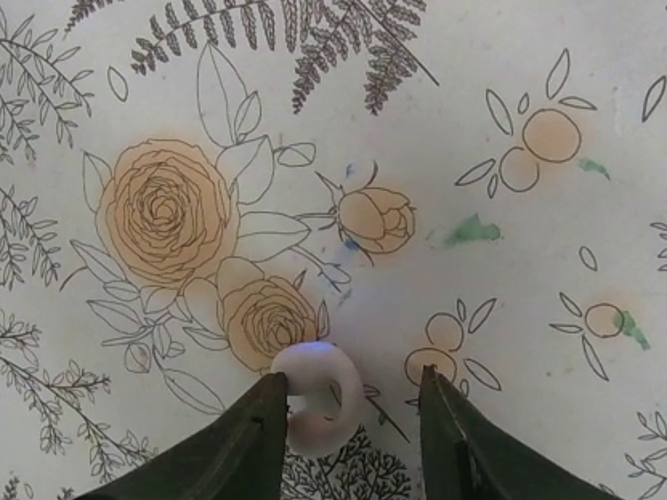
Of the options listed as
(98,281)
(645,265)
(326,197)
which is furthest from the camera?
(98,281)

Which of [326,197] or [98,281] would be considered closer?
[326,197]

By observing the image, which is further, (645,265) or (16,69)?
(16,69)

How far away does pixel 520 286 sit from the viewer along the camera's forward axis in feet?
0.473

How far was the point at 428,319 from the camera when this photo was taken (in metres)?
0.151

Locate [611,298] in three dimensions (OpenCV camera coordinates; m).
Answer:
(0.063, 0.011, 0.138)

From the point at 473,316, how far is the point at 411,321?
0.015 m

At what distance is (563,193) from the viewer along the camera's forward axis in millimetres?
140

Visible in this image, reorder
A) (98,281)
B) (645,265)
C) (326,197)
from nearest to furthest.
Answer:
(645,265), (326,197), (98,281)

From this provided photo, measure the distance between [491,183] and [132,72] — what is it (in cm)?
9.6

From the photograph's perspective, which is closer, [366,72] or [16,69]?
[366,72]

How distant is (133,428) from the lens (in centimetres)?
18.0

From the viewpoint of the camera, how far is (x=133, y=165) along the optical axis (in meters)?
0.171

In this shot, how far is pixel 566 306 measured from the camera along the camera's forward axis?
14.2cm

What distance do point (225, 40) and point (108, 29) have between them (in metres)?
0.033

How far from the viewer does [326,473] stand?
16.3cm

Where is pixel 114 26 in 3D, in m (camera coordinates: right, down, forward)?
(-0.056, -0.057, 0.169)

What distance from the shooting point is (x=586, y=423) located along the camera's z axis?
0.142 meters

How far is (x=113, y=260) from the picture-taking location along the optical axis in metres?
0.176

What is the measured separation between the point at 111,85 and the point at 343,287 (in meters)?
0.081

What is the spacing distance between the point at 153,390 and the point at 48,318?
3.8 centimetres

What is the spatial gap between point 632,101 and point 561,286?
0.138 feet

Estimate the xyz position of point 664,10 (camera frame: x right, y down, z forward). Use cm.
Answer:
(6.8, -4.9, 13.1)
